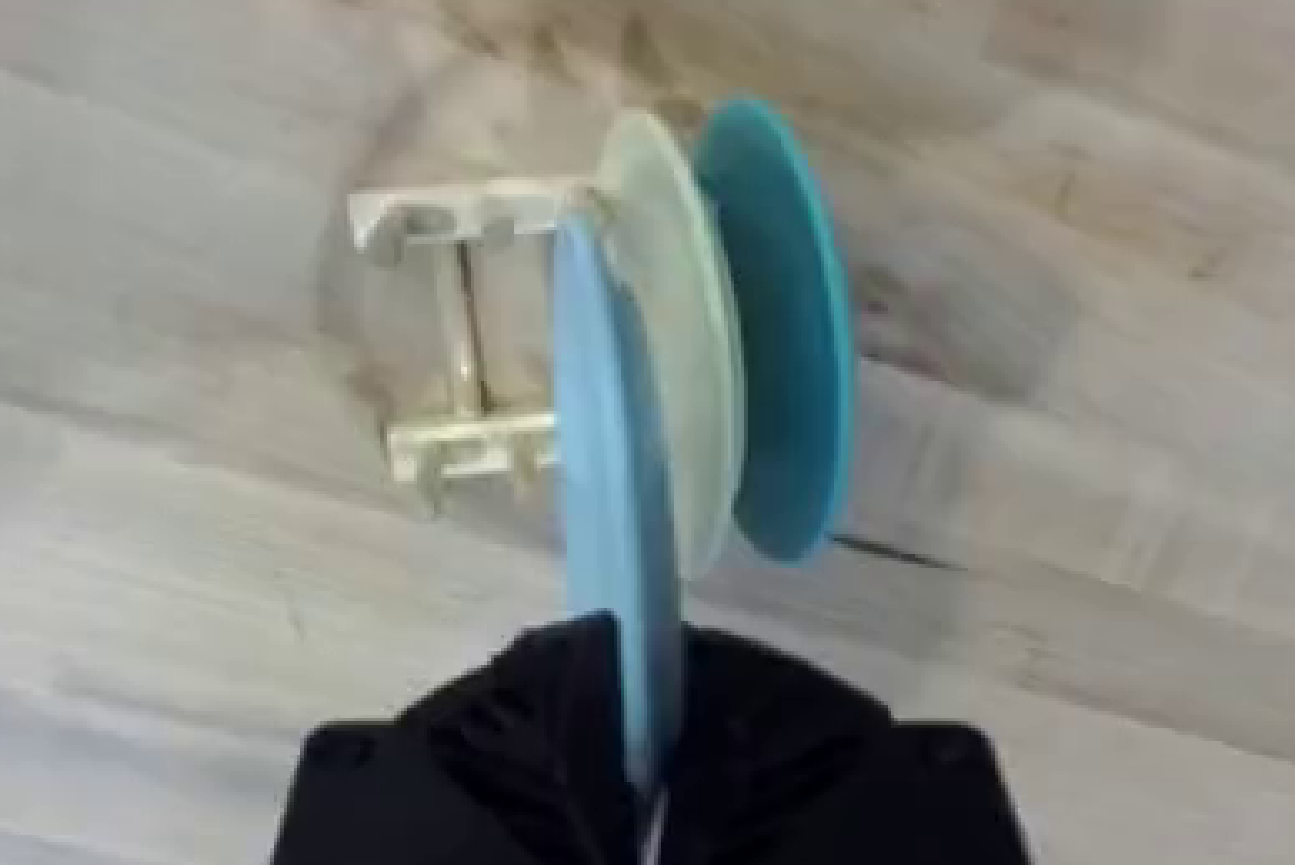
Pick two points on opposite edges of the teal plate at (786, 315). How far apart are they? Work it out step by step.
Physical size ≈ 10.3 cm
Opposite edges: (756, 102), (808, 553)
Size in pixels = √((808 − 756)² + (553 − 102)²) = 454 px
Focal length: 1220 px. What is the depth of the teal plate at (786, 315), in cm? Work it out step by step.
Depth = focal length × physical size ÷ size in pixels = 1220 × 10.3 ÷ 454 = 27.7 cm
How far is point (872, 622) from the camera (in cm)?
41.2
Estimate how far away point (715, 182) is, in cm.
29.8
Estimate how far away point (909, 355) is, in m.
0.380
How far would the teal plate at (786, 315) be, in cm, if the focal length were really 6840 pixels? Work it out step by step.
Depth = focal length × physical size ÷ size in pixels = 6840 × 10.3 ÷ 454 = 155.2 cm
